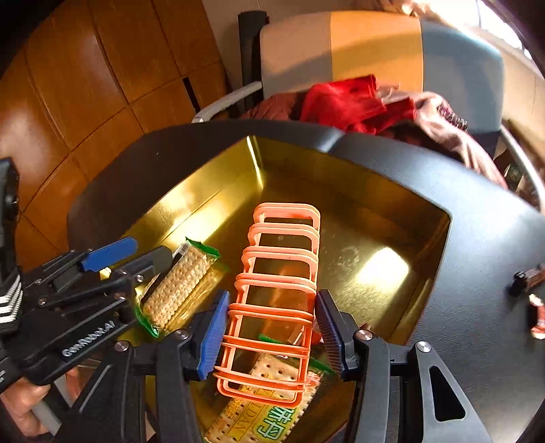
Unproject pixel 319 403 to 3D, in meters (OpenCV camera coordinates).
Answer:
(0.037, 0.127, 0.122)

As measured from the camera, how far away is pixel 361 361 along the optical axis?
6.4cm

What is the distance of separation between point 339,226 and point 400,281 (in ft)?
0.284

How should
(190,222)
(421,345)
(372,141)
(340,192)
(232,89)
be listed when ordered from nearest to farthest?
(421,345), (340,192), (190,222), (372,141), (232,89)

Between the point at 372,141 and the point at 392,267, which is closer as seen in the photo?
the point at 392,267

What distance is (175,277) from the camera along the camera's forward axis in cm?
18.7

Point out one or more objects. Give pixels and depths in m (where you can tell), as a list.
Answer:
- orange rack (282, 251): 0.123 m
- tin (374, 211): 0.213 m
- red wrapper (541, 316)

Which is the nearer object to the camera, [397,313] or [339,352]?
[339,352]

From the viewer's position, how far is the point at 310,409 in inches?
4.74

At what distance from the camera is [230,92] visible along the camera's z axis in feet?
4.125

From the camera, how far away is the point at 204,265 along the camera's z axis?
195 mm

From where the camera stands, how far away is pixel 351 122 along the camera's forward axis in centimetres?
46.1

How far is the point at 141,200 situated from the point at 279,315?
0.390 m

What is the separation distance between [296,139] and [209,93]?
1.198 meters

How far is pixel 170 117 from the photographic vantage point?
0.982 m

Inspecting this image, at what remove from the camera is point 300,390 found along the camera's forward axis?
0.085 meters

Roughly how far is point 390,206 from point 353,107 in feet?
1.469

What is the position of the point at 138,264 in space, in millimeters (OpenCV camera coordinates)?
(-89, 18, 120)
